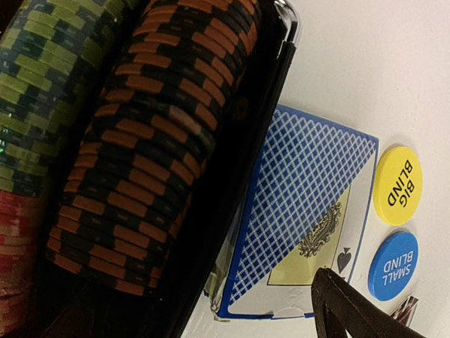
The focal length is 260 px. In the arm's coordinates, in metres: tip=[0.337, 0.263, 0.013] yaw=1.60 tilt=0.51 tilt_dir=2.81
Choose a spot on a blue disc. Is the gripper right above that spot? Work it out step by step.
Blue disc: at (393, 266)
Spot straight below the gripper: (207, 287)
Offset right in the picture ≈ 0.126 m
Offset up in the picture ≈ -0.021 m (measured parallel to the ground, though from here the point appears above the landing spot)
Picture right, in the arm's axes = (cos(yaw), sin(yaw)) = (cos(1.60), sin(1.60)) = (-0.029, 1.000)
Picture up, in the arm's axes = (-sin(yaw), cos(yaw)) = (-1.000, -0.029)
Move = offset right * picture right + offset up * picture up = 0.126 * (-0.029, 1.000) + (-0.021) * (-1.000, -0.029) = (0.017, 0.127) m
New position = tip + move = (0.337, 0.263) + (0.017, 0.127) = (0.354, 0.390) m
Distance to move = sqrt(0.017^2 + 0.127^2) = 0.128 m
Lined up (within 0.02 m)? 0.128 >= 0.02, so no
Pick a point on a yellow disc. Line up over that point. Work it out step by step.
Yellow disc: at (398, 183)
Spot straight below the gripper: (207, 287)
Offset right in the picture ≈ 0.122 m
Offset up in the picture ≈ 0.035 m
Picture right, in the arm's axes = (cos(yaw), sin(yaw)) = (cos(1.60), sin(1.60)) = (-0.029, 1.000)
Picture up, in the arm's axes = (-sin(yaw), cos(yaw)) = (-1.000, -0.029)
Move = offset right * picture right + offset up * picture up = 0.122 * (-0.029, 1.000) + 0.035 * (-1.000, -0.029) = (-0.039, 0.121) m
New position = tip + move = (0.337, 0.263) + (-0.039, 0.121) = (0.298, 0.384) m
Distance to move = sqrt((-0.039)^2 + 0.121^2) = 0.127 m
Already lined up (within 0.02 m)? 0.127 >= 0.02, so no
